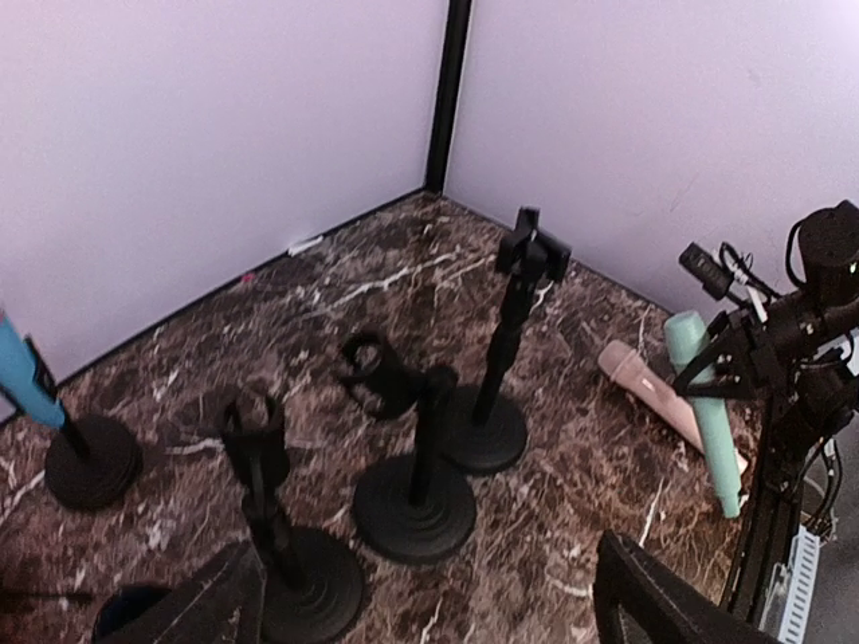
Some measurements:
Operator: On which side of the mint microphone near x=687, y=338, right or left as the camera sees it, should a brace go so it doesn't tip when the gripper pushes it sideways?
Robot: Right
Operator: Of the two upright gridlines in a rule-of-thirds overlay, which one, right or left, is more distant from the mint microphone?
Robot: Left
